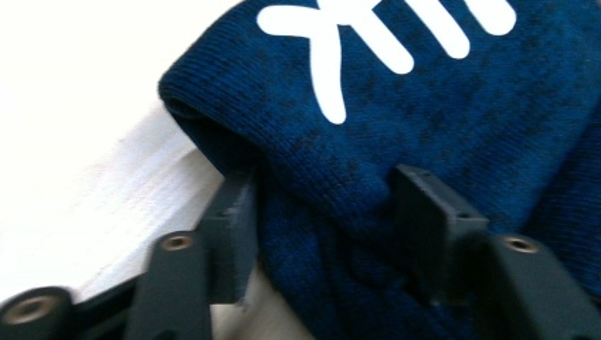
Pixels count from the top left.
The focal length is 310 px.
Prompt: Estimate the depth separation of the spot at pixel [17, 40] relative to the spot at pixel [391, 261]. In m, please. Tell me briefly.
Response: Estimated 0.030m.

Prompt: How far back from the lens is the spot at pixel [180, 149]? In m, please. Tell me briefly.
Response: Estimated at 0.115m.

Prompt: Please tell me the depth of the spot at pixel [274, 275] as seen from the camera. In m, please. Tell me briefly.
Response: Roughly 0.087m from the viewpoint.

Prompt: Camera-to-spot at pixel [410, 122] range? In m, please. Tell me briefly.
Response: About 0.105m from the camera.

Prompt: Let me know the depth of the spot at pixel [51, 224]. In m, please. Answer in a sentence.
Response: It's 0.096m away.

